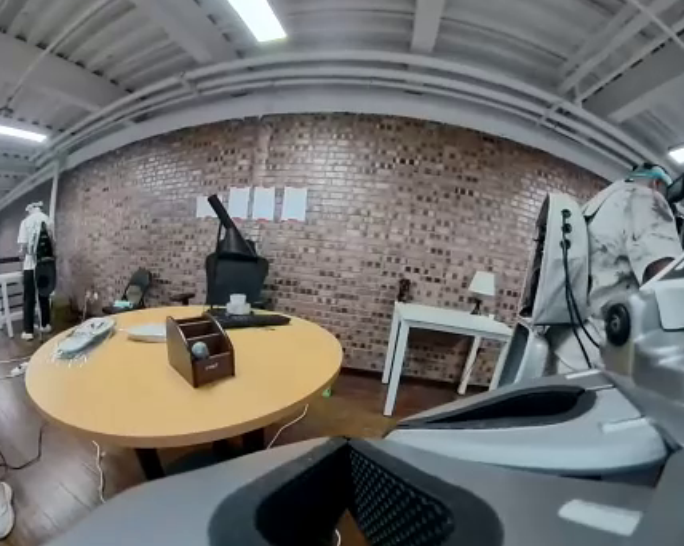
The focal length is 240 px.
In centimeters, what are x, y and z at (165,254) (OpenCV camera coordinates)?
(-195.6, -27.7, 239.2)

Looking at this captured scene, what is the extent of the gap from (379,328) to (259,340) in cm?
152.4

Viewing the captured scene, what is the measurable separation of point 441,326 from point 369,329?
820 mm

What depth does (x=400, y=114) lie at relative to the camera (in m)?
2.065

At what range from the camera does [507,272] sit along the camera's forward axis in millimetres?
1970

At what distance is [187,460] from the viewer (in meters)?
0.879

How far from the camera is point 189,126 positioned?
2328 mm

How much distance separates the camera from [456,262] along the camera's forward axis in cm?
203.0

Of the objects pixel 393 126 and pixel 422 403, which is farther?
pixel 393 126

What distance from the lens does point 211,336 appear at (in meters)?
0.503

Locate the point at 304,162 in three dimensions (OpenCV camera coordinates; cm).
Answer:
(-33.9, -102.8, 218.8)

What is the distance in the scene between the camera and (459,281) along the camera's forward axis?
2.027 metres

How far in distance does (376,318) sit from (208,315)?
1725 mm

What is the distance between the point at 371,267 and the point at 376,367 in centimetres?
94.4

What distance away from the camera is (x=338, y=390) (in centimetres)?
184.1

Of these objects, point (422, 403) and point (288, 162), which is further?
point (288, 162)

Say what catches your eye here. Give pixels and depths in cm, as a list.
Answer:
- table (138, 388): 36.9 cm

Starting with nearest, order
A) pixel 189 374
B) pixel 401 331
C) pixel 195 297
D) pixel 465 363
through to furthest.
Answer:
pixel 189 374 < pixel 401 331 < pixel 465 363 < pixel 195 297
